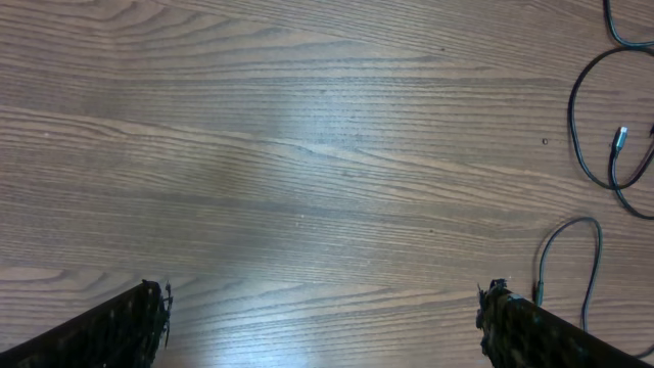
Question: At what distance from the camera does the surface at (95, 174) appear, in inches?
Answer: 13.5 inches

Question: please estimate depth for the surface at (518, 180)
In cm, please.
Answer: 42.3 centimetres

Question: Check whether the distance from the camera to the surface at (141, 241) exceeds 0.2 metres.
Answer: Yes

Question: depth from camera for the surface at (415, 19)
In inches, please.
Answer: 15.1 inches

